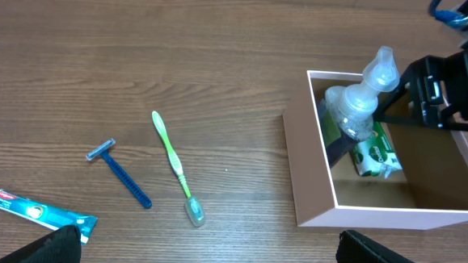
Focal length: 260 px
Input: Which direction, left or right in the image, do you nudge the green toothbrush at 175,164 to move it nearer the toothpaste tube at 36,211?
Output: left
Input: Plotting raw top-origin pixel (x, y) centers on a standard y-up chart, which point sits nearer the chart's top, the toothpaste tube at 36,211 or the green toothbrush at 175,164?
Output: the toothpaste tube
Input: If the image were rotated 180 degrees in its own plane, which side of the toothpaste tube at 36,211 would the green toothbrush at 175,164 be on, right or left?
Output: left
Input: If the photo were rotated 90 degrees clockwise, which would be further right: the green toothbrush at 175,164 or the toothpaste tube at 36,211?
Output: the green toothbrush
